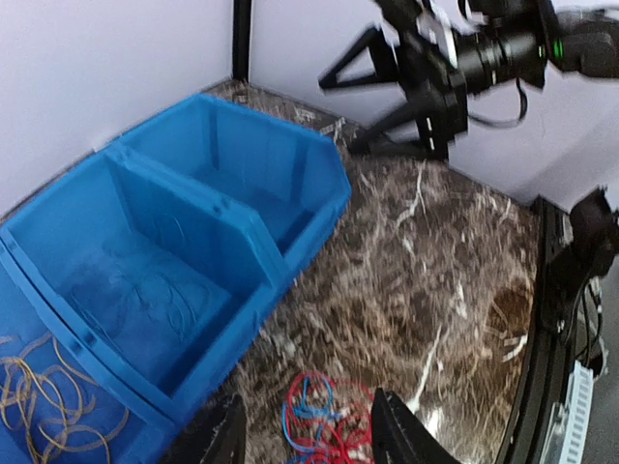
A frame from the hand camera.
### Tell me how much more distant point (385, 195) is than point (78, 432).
25.7 centimetres

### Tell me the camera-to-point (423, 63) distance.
21.2 centimetres

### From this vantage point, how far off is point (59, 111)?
41.6 centimetres

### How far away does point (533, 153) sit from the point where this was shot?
49.7 centimetres

